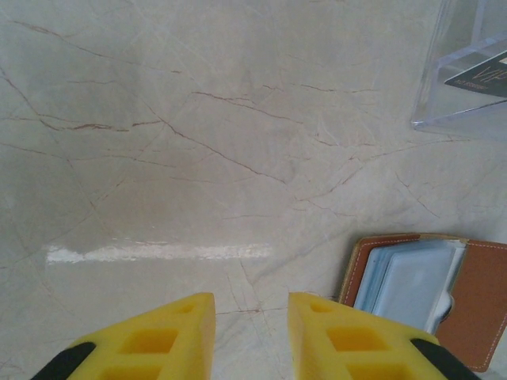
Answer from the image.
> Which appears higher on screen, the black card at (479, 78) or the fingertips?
The black card at (479, 78).
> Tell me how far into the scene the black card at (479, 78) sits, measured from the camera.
15.5 centimetres.
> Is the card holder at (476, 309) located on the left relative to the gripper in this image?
No.
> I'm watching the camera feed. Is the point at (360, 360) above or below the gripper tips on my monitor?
Below.
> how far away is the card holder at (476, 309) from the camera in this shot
22.7 centimetres.
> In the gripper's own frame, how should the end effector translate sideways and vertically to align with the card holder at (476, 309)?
16.8 centimetres to the right and 10.6 centimetres down.
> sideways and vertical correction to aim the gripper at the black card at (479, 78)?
11.6 centimetres to the right and 5.5 centimetres up.
